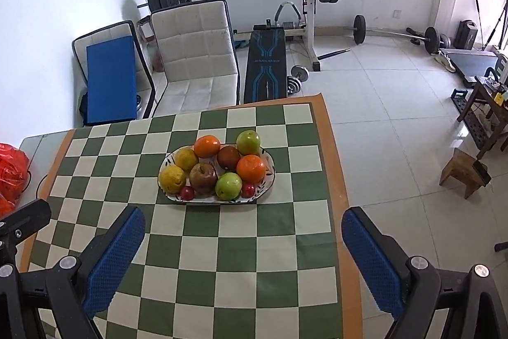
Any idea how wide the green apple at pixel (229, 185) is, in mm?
roughly 50mm
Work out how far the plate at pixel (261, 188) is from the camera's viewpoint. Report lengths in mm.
roughly 535mm
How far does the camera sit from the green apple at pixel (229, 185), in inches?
roughly 19.7in
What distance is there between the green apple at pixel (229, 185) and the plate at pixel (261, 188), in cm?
roughly 7.6cm
